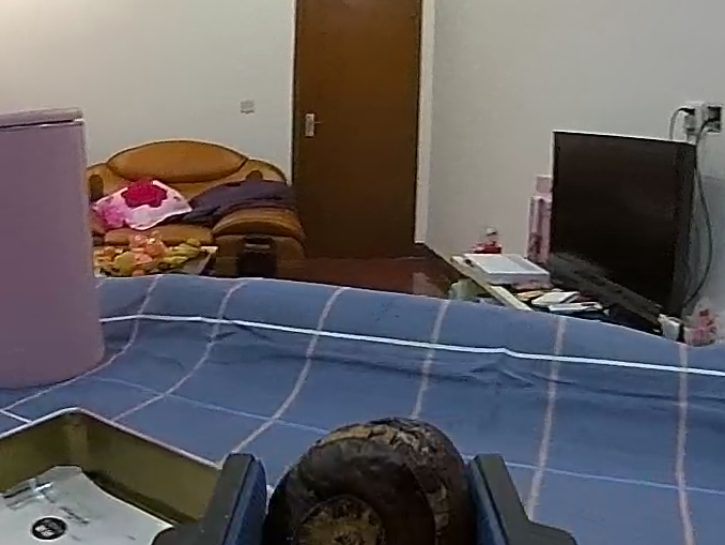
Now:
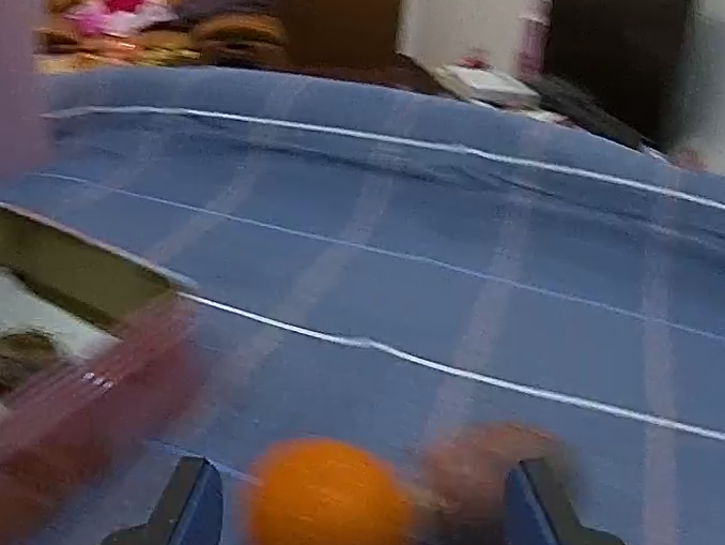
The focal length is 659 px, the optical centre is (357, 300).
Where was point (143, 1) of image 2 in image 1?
[163, 194]
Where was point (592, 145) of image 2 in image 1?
[612, 335]
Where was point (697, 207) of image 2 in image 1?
[711, 379]
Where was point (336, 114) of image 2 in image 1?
[378, 323]
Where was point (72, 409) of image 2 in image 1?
out of view
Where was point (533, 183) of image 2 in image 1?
[562, 377]
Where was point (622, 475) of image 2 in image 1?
out of view
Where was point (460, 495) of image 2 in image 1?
out of view
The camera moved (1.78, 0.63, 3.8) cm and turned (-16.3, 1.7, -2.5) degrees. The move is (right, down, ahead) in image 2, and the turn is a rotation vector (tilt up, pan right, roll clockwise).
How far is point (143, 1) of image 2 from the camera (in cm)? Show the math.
Match in image 1: (163, 194)
Lens distortion: too large to triangulate
Estimated depth ~ 315.9 cm
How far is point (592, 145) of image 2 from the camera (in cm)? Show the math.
Match in image 1: (612, 335)
Lens distortion: too large to triangulate
Estimated depth ~ 39.3 cm
